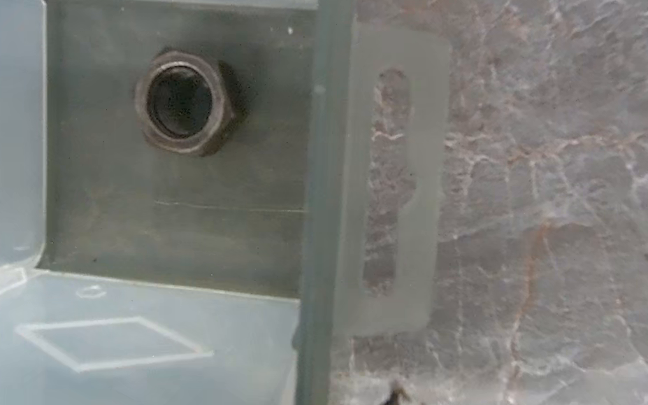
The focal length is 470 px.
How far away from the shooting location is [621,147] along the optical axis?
10.7 centimetres

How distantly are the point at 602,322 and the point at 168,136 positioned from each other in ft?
0.355

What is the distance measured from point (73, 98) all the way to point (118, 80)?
1.2 centimetres

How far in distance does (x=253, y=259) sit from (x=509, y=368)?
0.066 metres

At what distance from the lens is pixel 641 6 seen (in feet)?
0.335

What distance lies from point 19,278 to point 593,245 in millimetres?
133

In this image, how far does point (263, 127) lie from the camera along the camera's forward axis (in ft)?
0.366

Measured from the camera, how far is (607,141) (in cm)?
10.7

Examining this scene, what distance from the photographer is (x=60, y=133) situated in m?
0.116

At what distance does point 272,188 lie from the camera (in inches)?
4.46

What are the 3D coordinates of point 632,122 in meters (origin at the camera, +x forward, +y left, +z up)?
(0.106, -0.070, 0.017)

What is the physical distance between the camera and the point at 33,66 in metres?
0.109

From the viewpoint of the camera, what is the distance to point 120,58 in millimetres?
112

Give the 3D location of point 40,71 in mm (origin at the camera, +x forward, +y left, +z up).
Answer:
(111, 67, 29)

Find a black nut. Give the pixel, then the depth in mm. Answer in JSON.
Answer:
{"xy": [187, 110], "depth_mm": 111}
